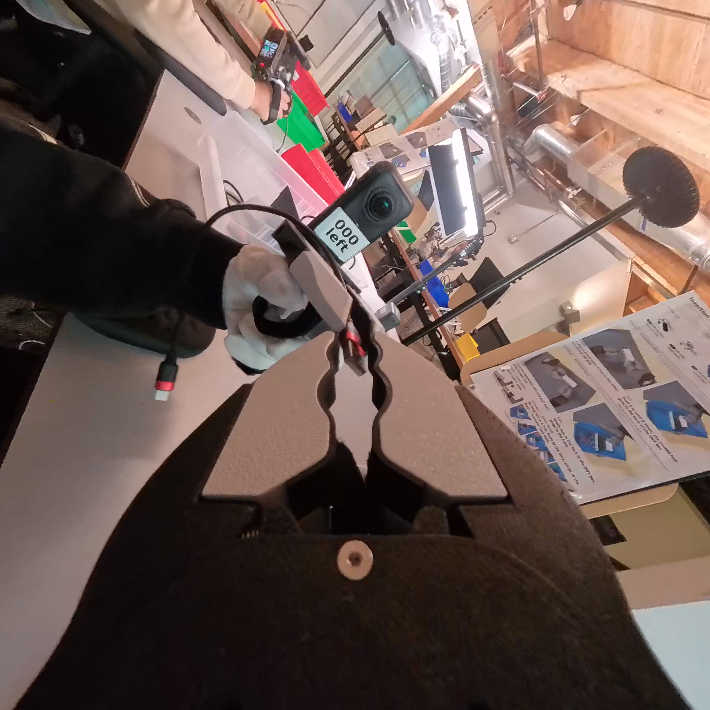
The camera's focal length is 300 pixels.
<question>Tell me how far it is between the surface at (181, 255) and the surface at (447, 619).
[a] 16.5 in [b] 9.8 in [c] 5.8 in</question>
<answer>[b]</answer>
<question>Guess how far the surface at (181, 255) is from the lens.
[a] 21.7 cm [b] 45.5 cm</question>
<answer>[a]</answer>
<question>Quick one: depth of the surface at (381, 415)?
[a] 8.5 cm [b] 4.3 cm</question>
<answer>[a]</answer>
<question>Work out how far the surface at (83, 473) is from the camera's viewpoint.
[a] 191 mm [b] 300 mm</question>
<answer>[a]</answer>
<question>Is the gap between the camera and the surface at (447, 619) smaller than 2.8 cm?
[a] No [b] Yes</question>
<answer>[a]</answer>
